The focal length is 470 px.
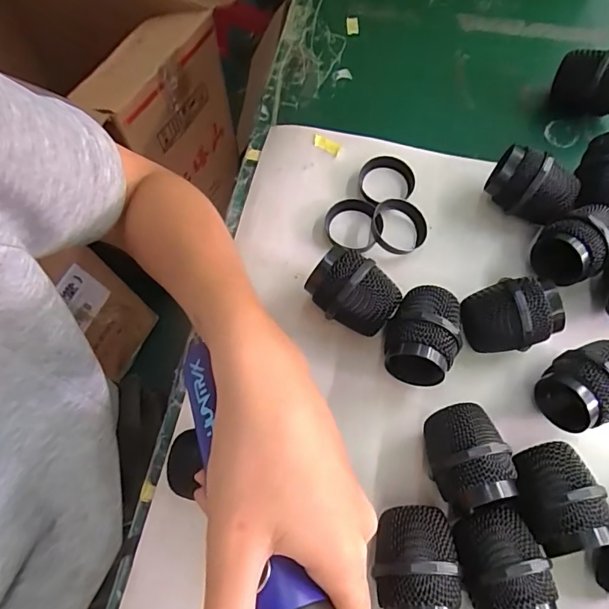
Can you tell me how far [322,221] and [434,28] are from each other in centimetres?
25.5

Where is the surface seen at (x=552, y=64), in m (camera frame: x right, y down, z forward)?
(0.218, -0.208, 0.407)

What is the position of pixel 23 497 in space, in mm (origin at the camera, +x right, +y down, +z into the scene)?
(-202, 141, 345)

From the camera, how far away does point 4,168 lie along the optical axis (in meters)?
0.27

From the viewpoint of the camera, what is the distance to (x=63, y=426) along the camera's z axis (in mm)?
340

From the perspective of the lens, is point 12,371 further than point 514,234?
No

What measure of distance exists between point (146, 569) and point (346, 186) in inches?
11.78

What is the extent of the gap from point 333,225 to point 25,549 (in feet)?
1.09

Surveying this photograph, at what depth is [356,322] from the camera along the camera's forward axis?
313mm

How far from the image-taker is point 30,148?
0.28m

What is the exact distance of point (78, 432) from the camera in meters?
0.34

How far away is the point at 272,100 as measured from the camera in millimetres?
431

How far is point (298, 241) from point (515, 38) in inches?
11.81

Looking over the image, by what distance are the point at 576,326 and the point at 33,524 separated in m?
0.42

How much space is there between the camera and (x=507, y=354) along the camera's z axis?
31.2 cm

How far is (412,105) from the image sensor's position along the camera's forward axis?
0.44m

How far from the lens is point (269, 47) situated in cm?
135.5

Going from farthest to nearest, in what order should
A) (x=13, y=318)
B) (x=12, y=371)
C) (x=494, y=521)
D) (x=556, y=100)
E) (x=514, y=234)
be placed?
(x=556, y=100)
(x=514, y=234)
(x=12, y=371)
(x=13, y=318)
(x=494, y=521)

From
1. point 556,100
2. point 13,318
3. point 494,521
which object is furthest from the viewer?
point 556,100

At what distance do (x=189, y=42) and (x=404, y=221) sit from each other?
0.61 meters

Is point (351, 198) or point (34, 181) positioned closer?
point (34, 181)

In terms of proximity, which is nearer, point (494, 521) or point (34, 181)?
point (494, 521)

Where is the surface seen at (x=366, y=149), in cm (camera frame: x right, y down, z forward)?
(5.4, -12.7, 39.2)
